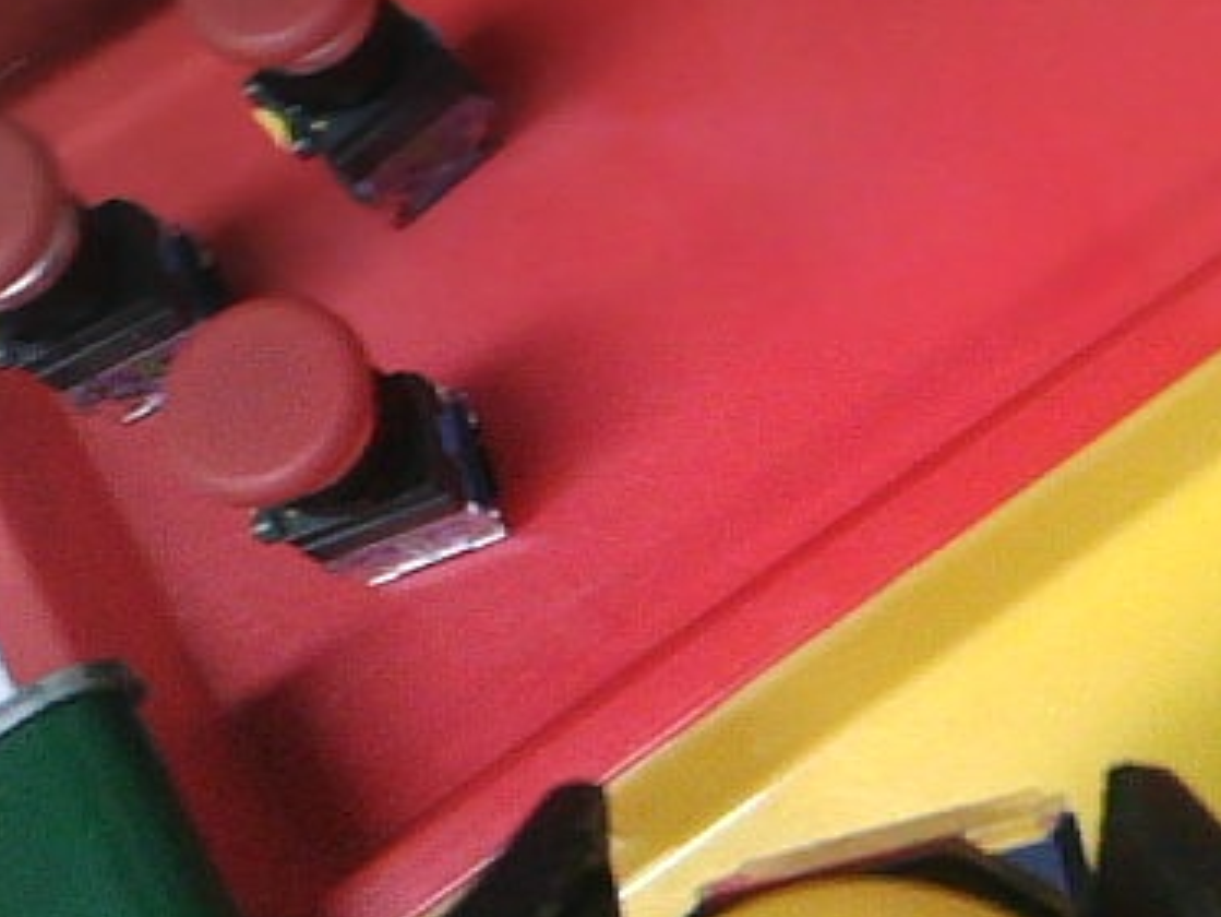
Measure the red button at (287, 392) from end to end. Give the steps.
True span: about 3.6 cm
Edges: (173, 450), (363, 355)
Span in the image = sqrt((363 - 173)^2 + (450 - 355)^2) = 212 px
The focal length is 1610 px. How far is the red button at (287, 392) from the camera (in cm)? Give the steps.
Distance from the camera = focal length * true span / span in the image = 1610 * 3.6 / 212 = 27.3 cm
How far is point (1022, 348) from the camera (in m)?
0.34
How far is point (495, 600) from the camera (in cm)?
34.2
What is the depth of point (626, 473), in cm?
34.7
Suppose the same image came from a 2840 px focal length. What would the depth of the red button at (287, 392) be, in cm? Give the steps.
Distance from the camera = focal length * true span / span in the image = 2840 * 3.6 / 212 = 48.2 cm
